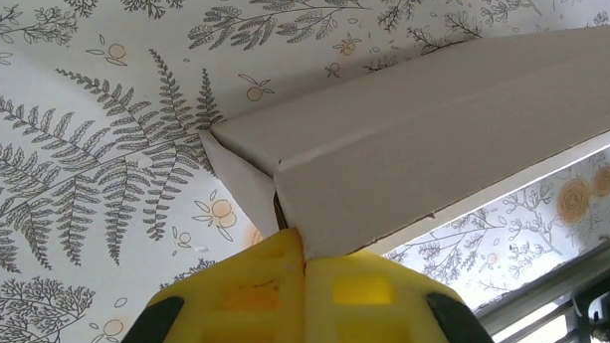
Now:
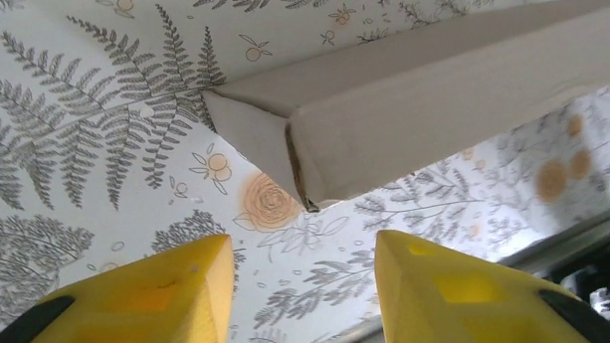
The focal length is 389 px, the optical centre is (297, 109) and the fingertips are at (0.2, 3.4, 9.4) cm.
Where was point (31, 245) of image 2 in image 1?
[29, 307]
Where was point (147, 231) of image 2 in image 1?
[151, 284]
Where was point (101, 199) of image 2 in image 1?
[101, 255]
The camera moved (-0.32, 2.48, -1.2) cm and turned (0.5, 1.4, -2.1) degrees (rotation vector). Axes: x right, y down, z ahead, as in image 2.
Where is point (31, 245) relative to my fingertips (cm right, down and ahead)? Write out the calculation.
In image 1: (29, 307)
Lens distortion: small
With the camera's turn undone = (29, 307) rotated by (-0.5, -1.4, 2.1) degrees = (6, 304)
Shift in y = 304 - 245 = 59 px
Pixels from centre = 304 - 109 = 195 px
Depth = (focal length · move down - pixels from centre · move ahead) / shift = (389 · 2.48 - 195 · (-1.2)) / 59 = (964.72 - (-234)) / 59 = 1198.72 / 59 = 20.3 cm
Right of the camera ≈ -14.1 cm
Down from the camera ≈ 7.2 cm
Offset = (right, down, depth) - fingertips = (-14.1, 7.2, 20.3) - (0.2, 3.4, 9.4) = (-14.3, 3.8, 10.9) cm
Between the fingers? no
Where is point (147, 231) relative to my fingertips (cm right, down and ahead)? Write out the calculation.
In image 1: (151, 284)
Lens distortion: small
With the camera's turn undone = (151, 284) rotated by (-0.5, -1.4, 2.1) degrees = (133, 284)
Shift in y = 284 - 231 = 53 px
Pixels from centre = 284 - 109 = 175 px
Depth = (focal length · move down - pixels from centre · move ahead) / shift = (389 · 2.48 - 175 · (-1.2)) / 53 = (964.72 - (-210)) / 53 = 1174.72 / 53 = 22.2 cm
Right of the camera = (x - centre x) · depth / focal length = (147 - 297) · 22.2 / 389 = -8.6 cm
Down from the camera = (y - centre y) · depth / focal length = (231 - 109) · 22.2 / 389 = 7.0 cm
Offset = (right, down, depth) - fingertips = (-8.6, 7.0, 22.2) - (0.2, 3.4, 9.4) = (-8.8, 3.6, 12.8) cm
Between the fingers? no
